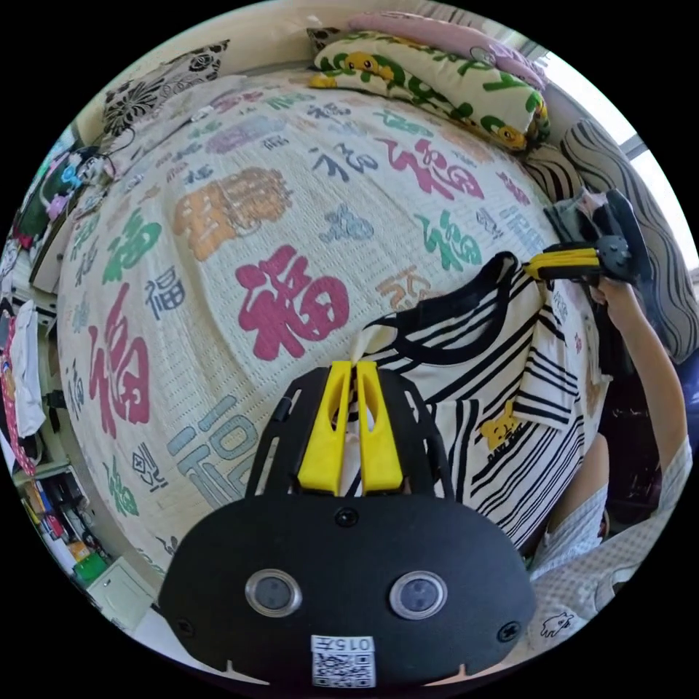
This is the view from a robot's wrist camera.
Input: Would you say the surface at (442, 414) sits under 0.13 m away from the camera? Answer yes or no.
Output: no
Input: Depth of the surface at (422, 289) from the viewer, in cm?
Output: 27.0 cm
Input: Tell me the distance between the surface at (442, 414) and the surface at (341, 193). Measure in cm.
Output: 37.4 cm
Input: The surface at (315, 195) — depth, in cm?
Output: 26.5 cm
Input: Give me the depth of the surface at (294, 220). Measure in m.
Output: 0.256 m
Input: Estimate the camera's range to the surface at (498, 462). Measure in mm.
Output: 266 mm
